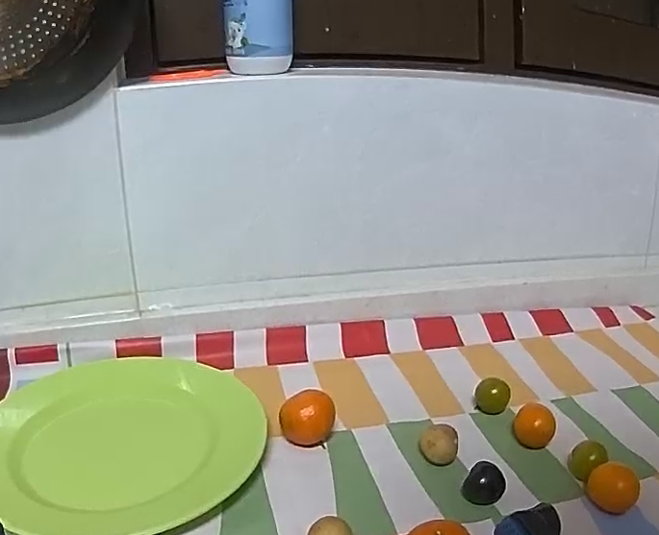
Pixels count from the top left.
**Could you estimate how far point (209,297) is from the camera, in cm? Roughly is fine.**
Roughly 53 cm.

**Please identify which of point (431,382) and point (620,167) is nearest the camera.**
The closer one is point (431,382).

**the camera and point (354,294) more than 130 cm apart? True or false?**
false

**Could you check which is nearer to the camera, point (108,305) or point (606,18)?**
Point (108,305) is closer to the camera.

